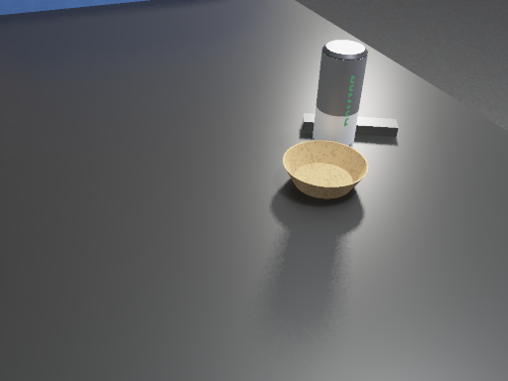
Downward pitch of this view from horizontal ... 36°
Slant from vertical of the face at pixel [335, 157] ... 29°
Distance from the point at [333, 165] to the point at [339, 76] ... 11 cm
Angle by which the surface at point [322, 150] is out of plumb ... 28°
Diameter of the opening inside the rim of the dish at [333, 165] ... 9 cm
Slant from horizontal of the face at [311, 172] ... 0°
